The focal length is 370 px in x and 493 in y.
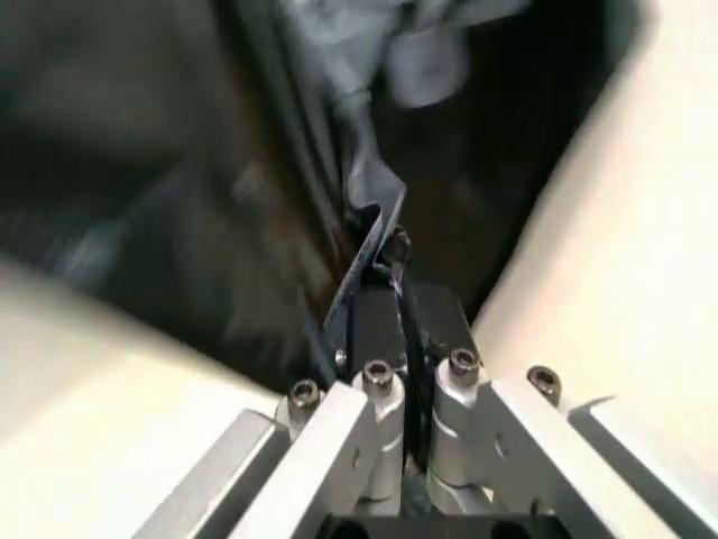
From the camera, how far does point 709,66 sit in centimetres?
23.1

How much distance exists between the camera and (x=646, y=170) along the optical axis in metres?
0.263

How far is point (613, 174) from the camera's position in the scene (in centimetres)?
27.6

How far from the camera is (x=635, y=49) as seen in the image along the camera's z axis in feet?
0.829
